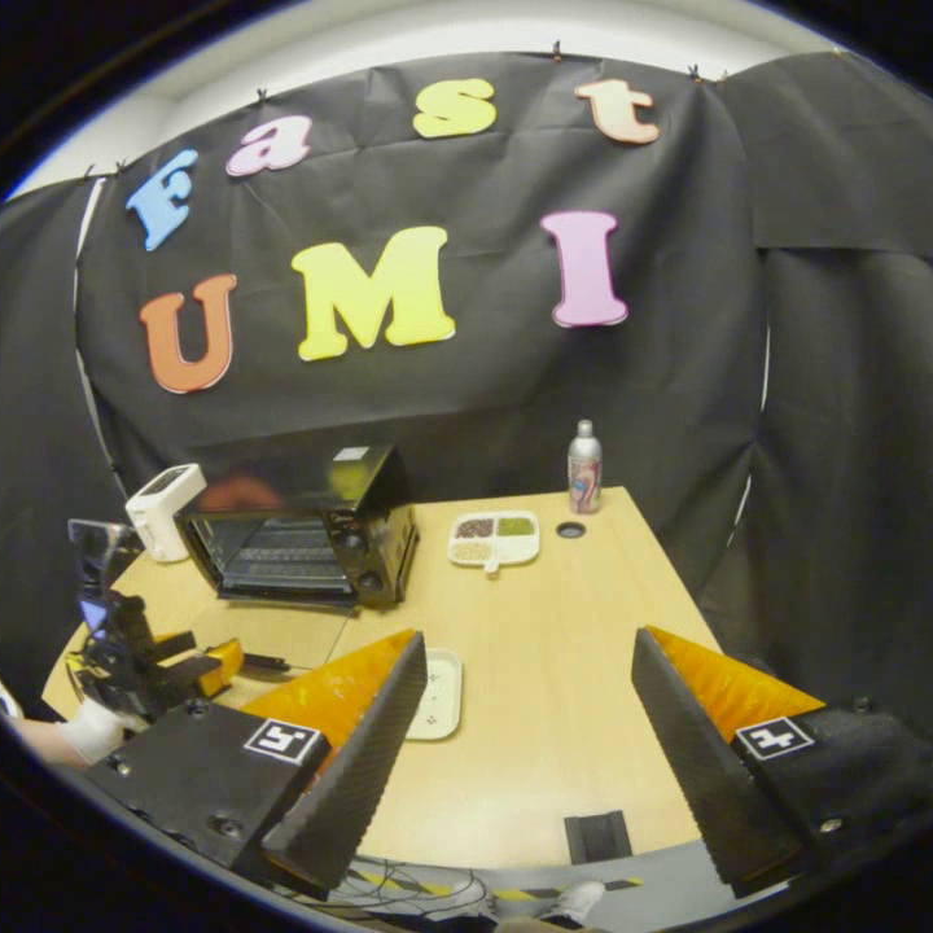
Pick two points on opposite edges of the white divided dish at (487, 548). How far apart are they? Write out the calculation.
Actual size ≈ 15.8 cm
Opposite edges: (447, 542), (539, 542)
Size in pixels = 539 − 447 = 92 px
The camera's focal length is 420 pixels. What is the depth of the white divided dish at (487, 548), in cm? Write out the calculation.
Distance = focal length × actual size / size in pixels = 420 × 15.8 / 92 = 72.1 cm
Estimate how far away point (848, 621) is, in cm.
64.6
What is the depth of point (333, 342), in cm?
80.1
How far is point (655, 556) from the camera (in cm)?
63.3
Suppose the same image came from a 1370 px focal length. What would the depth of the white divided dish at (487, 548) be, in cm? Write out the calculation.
Distance = focal length × actual size / size in pixels = 1370 × 15.8 / 92 = 235.3 cm
